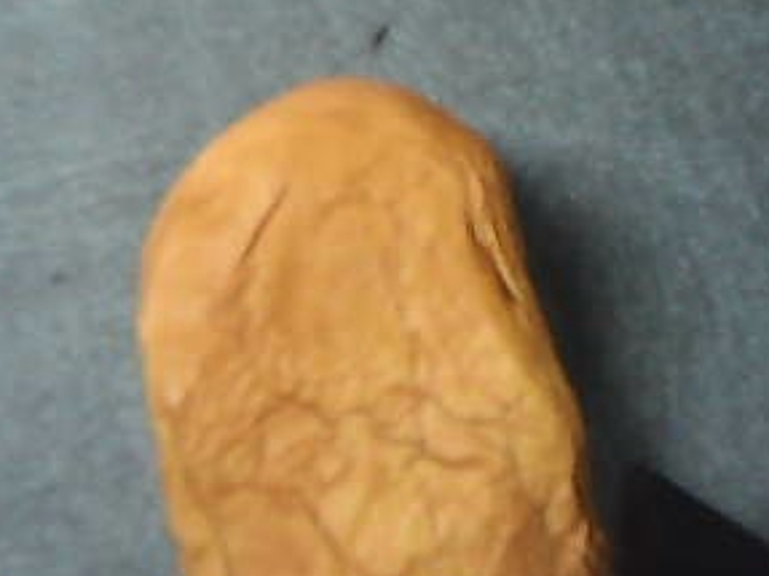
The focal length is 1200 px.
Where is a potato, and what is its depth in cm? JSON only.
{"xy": [365, 467], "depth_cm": 12.6}
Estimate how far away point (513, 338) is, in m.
0.131
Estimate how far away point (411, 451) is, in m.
0.126
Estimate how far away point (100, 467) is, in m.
0.174
